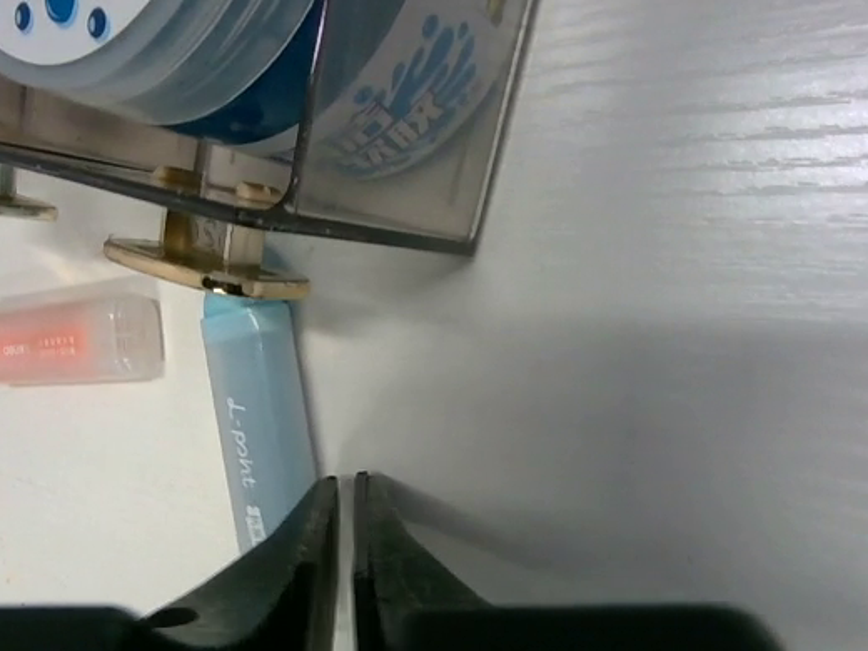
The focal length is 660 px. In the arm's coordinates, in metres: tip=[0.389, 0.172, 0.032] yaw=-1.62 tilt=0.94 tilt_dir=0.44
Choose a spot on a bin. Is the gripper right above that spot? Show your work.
Bin: pixel (493, 151)
Where the gripper would land: (358, 487)
Offset right in the image: about 0.035 m
Offset up in the image: about 0.069 m
Image right, in the arm's axes = (cos(yaw), sin(yaw)) = (cos(-1.62), sin(-1.62)) = (-0.049, -0.999)
Image up, in the arm's axes = (-sin(yaw), cos(yaw)) = (0.999, -0.049)
Move = offset right * image right + offset up * image up = 0.035 * (-0.049, -0.999) + 0.069 * (0.999, -0.049) = (0.067, -0.038) m
New position = tip + move = (0.389, 0.172) + (0.067, -0.038) = (0.456, 0.134) m
Length of the move = sqrt(0.067^2 + (-0.038)^2) = 0.077 m
Lined up (within 0.02 m)? 0.077 >= 0.02, so no
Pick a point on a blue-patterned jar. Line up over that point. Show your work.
Blue-patterned jar: pixel (100, 42)
Where the gripper would land: (358, 487)
Offset right in the image: about 0.017 m (as if seen from straight overhead; perspective puts the point's pixel left of the landing spot)
Offset up in the image: about 0.067 m
Image right, in the arm's axes = (cos(yaw), sin(yaw)) = (cos(-1.62), sin(-1.62)) = (-0.049, -0.999)
Image up, in the arm's axes = (-sin(yaw), cos(yaw)) = (0.999, -0.049)
Move = offset right * image right + offset up * image up = 0.017 * (-0.049, -0.999) + 0.067 * (0.999, -0.049) = (0.066, -0.020) m
New position = tip + move = (0.389, 0.172) + (0.066, -0.020) = (0.455, 0.152) m
Length of the move = sqrt(0.066^2 + (-0.020)^2) = 0.069 m
Lined up already (within 0.02 m)? 0.069 >= 0.02, so no
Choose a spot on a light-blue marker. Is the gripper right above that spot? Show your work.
Light-blue marker: pixel (259, 418)
Where the gripper would land: (358, 487)
Offset right in the image: about -0.018 m
Offset up in the image: about 0.017 m
Image right, in the arm's axes = (cos(yaw), sin(yaw)) = (cos(-1.62), sin(-1.62)) = (-0.049, -0.999)
Image up, in the arm's axes = (-sin(yaw), cos(yaw)) = (0.999, -0.049)
Move = offset right * image right + offset up * image up = -0.018 * (-0.049, -0.999) + 0.017 * (0.999, -0.049) = (0.018, 0.017) m
New position = tip + move = (0.389, 0.172) + (0.018, 0.017) = (0.407, 0.189) m
Length of the move = sqrt(0.018^2 + 0.017^2) = 0.025 m
Lined up (within 0.02 m)? 0.025 >= 0.02, so no
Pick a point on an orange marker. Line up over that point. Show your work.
Orange marker: pixel (59, 343)
Where the gripper would land: (358, 487)
Offset right in the image: about -0.089 m
Offset up in the image: about 0.035 m
Image right, in the arm's axes = (cos(yaw), sin(yaw)) = (cos(-1.62), sin(-1.62)) = (-0.049, -0.999)
Image up, in the arm's axes = (-sin(yaw), cos(yaw)) = (0.999, -0.049)
Move = offset right * image right + offset up * image up = -0.089 * (-0.049, -0.999) + 0.035 * (0.999, -0.049) = (0.039, 0.087) m
New position = tip + move = (0.389, 0.172) + (0.039, 0.087) = (0.428, 0.259) m
Length of the move = sqrt(0.039^2 + 0.087^2) = 0.095 m
Lined up already (within 0.02 m)? 0.095 >= 0.02, so no
